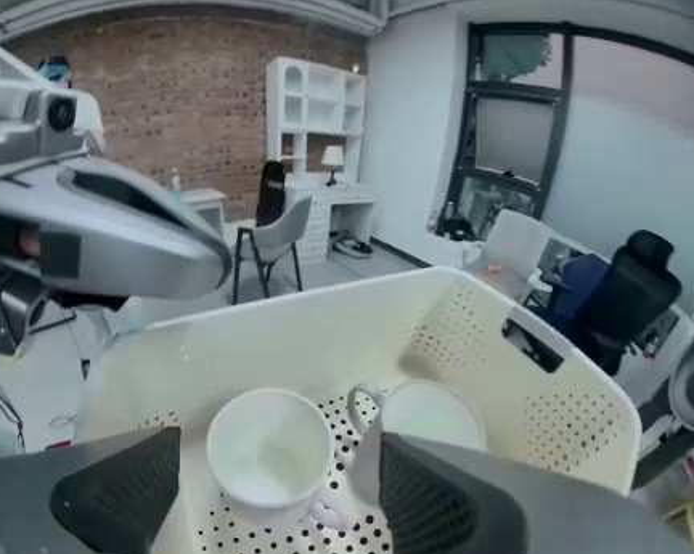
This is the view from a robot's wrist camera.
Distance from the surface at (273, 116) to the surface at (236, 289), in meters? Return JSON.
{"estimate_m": 1.68}

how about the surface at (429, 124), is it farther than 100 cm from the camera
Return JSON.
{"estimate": true}

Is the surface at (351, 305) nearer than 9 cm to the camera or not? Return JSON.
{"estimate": false}

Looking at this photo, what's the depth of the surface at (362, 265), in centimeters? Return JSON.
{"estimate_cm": 260}

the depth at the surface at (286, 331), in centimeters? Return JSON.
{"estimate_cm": 20}

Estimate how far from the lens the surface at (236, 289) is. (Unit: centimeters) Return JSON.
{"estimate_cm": 158}

